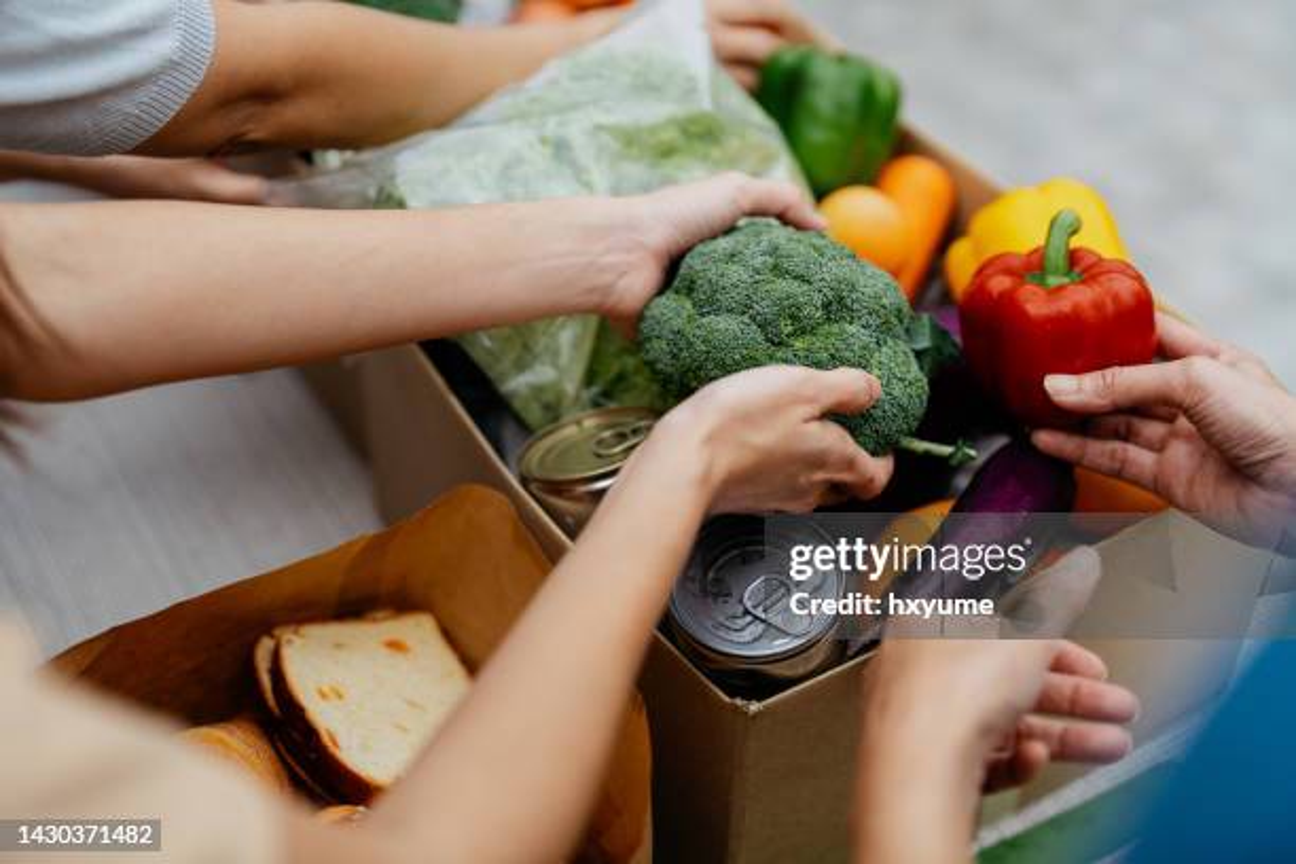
distance between the spot at (725, 464) and the sliced bread at pixel (363, 697) = 236 mm
distance between the yellow bell pepper at pixel (1030, 227) and the broccoli at pixel (793, 325) = 205 mm
distance between the canned food at pixel (754, 604) and the eggplant at pixel (998, 522) = 124 mm
distance between the spot at (354, 464) and the spot at (511, 473) = 271 mm
